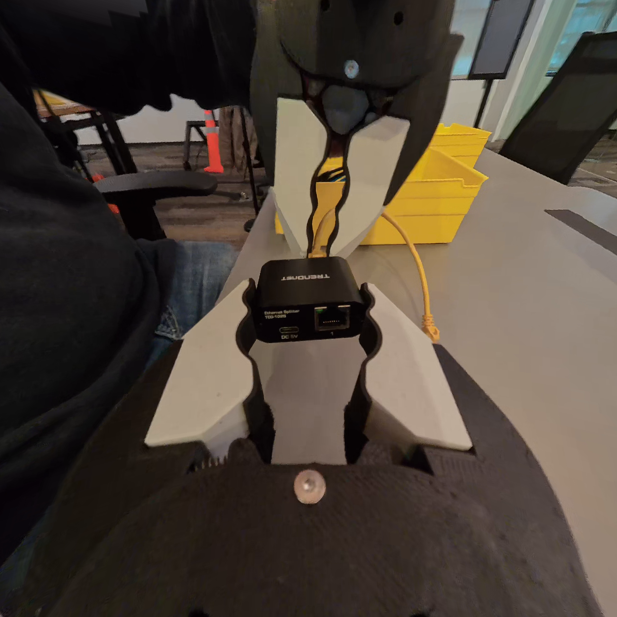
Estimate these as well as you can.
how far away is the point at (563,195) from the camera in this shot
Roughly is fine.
About 57cm.
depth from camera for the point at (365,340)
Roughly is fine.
About 11cm.
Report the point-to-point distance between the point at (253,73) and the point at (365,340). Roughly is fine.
About 13cm.
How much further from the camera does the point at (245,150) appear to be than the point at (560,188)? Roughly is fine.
About 110cm.
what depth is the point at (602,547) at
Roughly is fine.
About 15cm.
